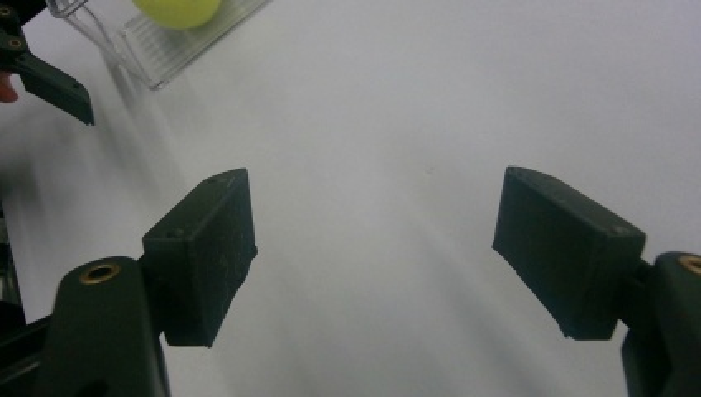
**Tell me how far into the scene the point at (268,253) sits, measured from the camera. Measure in inches. Digits only.**
7.6

**Straight-line distance, the point at (192,37) to the point at (463,341), in inches? Digits only.**
11.2

**Which sits further from the lens, the point at (305,257) or the point at (192,37)?**
point at (192,37)

**Not the pixel distance, the real one: how far is the point at (172,138) from the point at (19,50), in inches? Digits only.**
3.4

**Estimate the real-world distance between the point at (305,257) and the point at (275,138). Measure in inches. Digits only.**
3.2

**Which has the lower depth value, the point at (172,138) or the point at (463,341)?**
point at (463,341)

